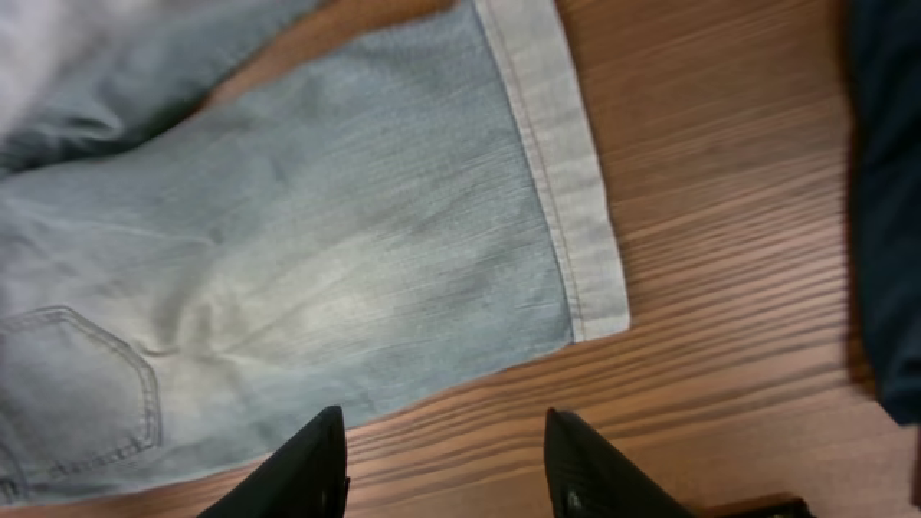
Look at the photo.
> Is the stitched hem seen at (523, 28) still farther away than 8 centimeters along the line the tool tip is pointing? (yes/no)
yes
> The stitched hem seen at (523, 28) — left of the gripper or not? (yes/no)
no
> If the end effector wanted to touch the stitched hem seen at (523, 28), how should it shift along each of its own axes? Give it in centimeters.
right 3.2 centimeters; up 7.9 centimeters; forward 18.5 centimeters
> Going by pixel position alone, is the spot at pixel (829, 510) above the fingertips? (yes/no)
no
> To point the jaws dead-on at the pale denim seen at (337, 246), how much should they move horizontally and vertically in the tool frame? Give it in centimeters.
left 7.2 centimeters; down 3.9 centimeters
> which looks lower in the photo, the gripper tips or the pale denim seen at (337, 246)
the gripper tips
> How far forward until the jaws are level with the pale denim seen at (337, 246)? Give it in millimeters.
around 184 millimeters
